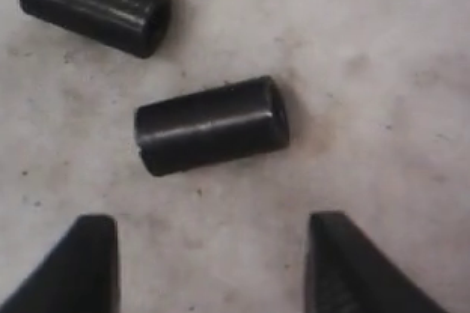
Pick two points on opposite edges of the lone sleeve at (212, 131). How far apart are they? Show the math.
True size ≈ 1.7 cm
Endpoints: (202, 90), (220, 163)
Size in pixels = √((220 − 202)² + (163 − 90)²) = 75 px
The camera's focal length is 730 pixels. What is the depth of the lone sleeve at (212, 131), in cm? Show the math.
Depth = focal length × true size ÷ size in pixels = 730 × 1.7 ÷ 75 = 16.5 cm
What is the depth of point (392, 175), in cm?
17.3
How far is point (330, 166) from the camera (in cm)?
17.7
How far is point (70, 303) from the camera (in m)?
0.087
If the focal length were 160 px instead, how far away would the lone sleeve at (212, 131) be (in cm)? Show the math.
Depth = focal length × true size ÷ size in pixels = 160 × 1.7 ÷ 75 = 3.6 cm
